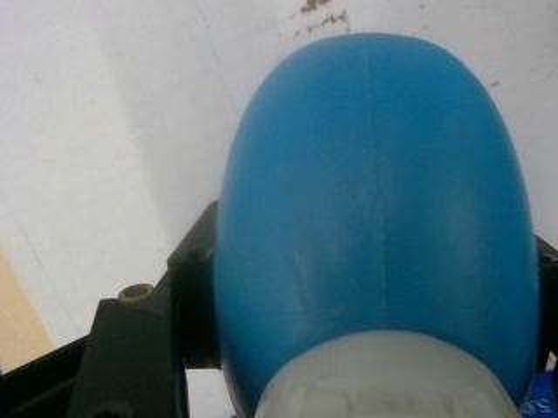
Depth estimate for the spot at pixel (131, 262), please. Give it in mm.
about 275mm
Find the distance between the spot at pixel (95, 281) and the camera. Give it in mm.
about 285mm
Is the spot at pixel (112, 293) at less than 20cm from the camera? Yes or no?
no
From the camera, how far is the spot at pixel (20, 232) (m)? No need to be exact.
about 0.28m
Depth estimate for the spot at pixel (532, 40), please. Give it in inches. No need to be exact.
about 7in
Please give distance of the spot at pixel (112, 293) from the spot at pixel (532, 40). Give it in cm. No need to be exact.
about 31cm
